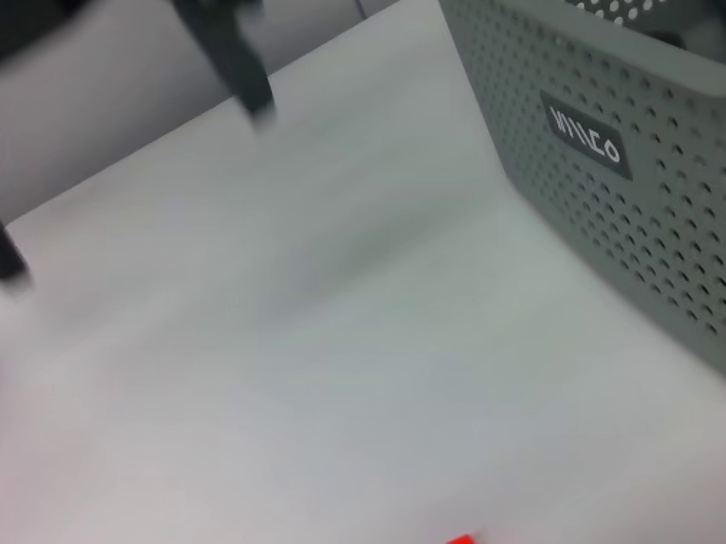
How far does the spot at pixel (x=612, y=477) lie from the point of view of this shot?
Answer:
approx. 326mm
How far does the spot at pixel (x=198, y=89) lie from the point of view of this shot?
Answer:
approx. 742mm
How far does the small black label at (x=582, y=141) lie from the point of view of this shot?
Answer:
approx. 323mm
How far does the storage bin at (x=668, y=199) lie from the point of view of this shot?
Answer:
approx. 287mm
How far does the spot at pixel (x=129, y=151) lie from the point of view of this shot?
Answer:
approx. 750mm
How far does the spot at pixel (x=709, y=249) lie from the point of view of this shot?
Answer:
approx. 281mm
